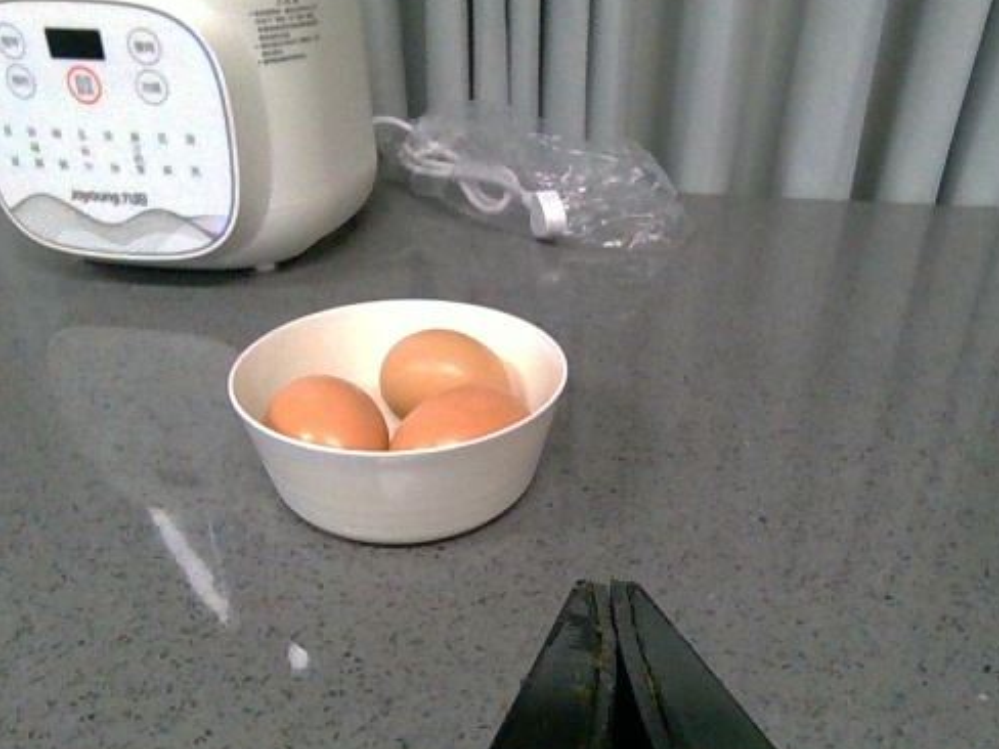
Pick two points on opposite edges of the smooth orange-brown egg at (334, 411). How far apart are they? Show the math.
Physical size ≈ 3.9 cm
Opposite edges: (273, 399), (385, 422)
Size in the image = sqrt((385 - 273)^2 + (422 - 399)^2) = 114 px
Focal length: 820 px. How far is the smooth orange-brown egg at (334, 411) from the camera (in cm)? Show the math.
Distance = focal length * physical size / size in the image = 820 * 3.9 / 114 = 28.1 cm
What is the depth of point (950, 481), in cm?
32.1
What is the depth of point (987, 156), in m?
0.66
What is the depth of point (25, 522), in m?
0.29
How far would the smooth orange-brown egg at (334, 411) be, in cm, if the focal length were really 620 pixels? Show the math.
Distance = focal length * physical size / size in the image = 620 * 3.9 / 114 = 21.2 cm
